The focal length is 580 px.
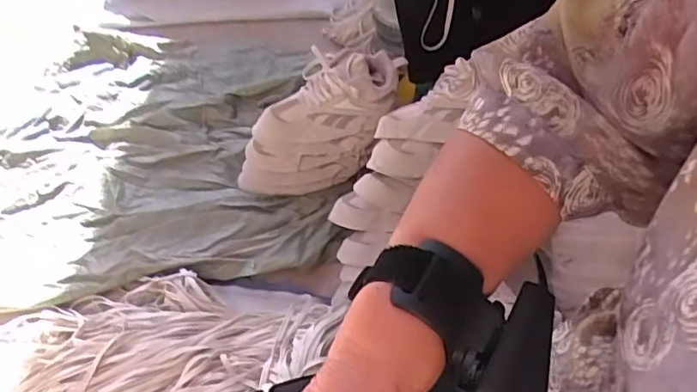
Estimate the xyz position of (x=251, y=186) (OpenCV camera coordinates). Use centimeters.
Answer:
(-18.5, -1.7, 110.3)

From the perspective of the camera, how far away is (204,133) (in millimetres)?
1193

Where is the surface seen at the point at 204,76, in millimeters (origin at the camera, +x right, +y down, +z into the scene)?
(-338, -279, 1355)

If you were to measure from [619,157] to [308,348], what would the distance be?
0.530 metres

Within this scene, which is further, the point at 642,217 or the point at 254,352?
the point at 254,352

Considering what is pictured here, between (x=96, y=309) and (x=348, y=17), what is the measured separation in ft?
3.387

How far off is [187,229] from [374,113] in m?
0.381

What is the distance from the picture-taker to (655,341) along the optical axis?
0.685 ft

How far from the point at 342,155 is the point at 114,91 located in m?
0.578

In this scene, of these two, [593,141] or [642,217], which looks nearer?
[593,141]

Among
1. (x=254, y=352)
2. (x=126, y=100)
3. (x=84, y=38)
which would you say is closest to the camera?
(x=254, y=352)

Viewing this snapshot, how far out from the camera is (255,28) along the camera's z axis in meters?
1.552

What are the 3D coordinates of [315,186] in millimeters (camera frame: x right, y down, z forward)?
(-63, -19, 1106)

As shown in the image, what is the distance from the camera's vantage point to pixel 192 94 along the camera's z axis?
1313 mm

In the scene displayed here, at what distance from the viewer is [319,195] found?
1057 millimetres

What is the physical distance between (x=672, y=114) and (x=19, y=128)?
4.101 feet

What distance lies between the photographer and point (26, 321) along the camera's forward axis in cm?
86.4

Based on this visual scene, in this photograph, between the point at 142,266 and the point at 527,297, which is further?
the point at 142,266

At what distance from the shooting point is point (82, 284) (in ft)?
2.938

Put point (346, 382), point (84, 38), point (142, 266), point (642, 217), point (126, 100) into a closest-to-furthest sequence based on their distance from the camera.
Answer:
point (346, 382) < point (642, 217) < point (142, 266) < point (126, 100) < point (84, 38)

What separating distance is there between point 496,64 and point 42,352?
761 millimetres

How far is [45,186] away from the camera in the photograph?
3.485ft

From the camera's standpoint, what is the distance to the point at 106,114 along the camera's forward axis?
1.223 m
